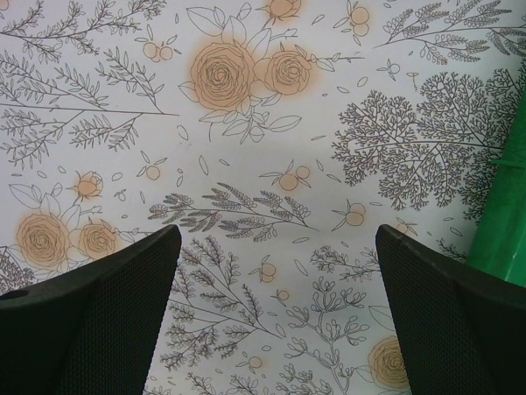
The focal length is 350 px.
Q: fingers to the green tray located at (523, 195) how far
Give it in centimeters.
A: 11.1
